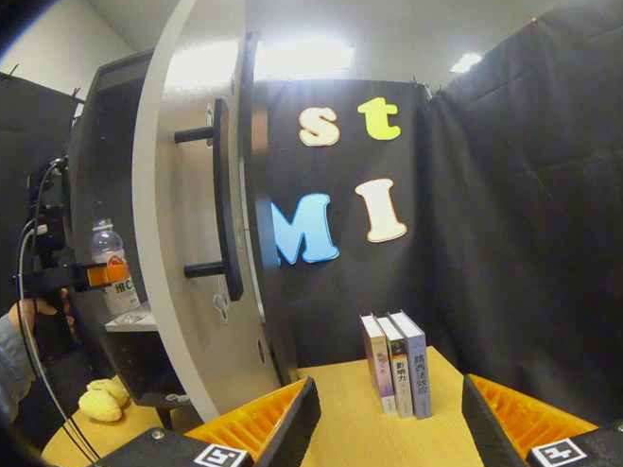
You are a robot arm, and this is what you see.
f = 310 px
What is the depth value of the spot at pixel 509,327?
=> ~12.0 inches.
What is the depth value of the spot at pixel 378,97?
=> ~20.4 inches.
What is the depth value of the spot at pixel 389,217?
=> ~18.1 inches.
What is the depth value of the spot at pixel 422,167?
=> ~18.7 inches.
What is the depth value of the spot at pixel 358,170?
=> ~18.9 inches.
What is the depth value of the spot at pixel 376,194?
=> ~18.5 inches.
